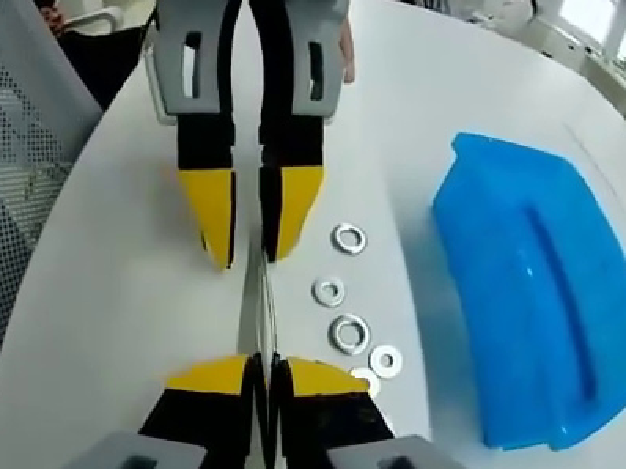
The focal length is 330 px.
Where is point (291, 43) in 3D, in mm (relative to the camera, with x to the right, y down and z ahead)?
(-7, -81, 125)

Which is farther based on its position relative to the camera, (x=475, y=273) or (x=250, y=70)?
(x=250, y=70)

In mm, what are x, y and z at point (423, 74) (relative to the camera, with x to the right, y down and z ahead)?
(137, -185, 348)

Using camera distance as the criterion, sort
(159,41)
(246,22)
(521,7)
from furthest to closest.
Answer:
1. (521,7)
2. (246,22)
3. (159,41)

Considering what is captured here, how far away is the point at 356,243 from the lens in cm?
18.2

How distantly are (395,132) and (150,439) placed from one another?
0.257 m

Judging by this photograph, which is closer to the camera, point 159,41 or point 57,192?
point 159,41

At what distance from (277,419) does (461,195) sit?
0.475 ft

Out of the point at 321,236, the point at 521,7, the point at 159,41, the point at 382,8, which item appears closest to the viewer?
the point at 159,41

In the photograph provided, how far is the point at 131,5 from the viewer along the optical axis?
233.7 centimetres

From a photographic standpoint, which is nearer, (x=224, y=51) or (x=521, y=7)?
(x=224, y=51)

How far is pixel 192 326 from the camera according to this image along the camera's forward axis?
137mm

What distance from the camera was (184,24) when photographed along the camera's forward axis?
10.3cm

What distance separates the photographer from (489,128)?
0.987 feet

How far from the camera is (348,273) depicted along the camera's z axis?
170 mm

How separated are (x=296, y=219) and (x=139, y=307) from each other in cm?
8.4

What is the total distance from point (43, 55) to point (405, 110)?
30.3 cm

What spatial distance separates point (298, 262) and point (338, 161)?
0.086 metres

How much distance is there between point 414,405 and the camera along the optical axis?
0.133 m

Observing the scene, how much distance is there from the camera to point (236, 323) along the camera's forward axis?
143mm

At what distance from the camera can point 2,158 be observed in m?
0.141

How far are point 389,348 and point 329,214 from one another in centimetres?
8.2

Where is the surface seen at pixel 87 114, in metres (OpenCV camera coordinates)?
(-0.175, -0.093, 0.204)
